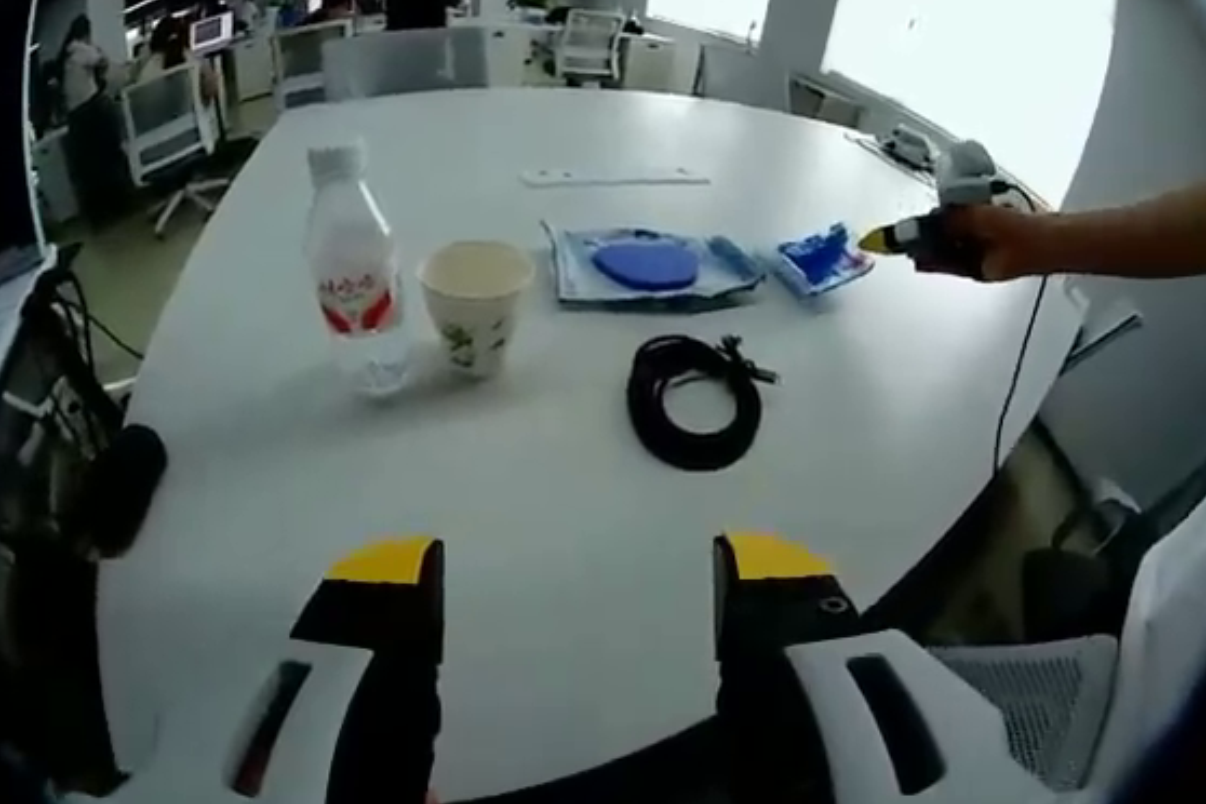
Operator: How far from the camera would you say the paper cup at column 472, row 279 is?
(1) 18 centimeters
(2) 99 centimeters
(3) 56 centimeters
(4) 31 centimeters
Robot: 4
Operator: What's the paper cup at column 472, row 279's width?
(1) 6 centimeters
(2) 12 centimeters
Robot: 1
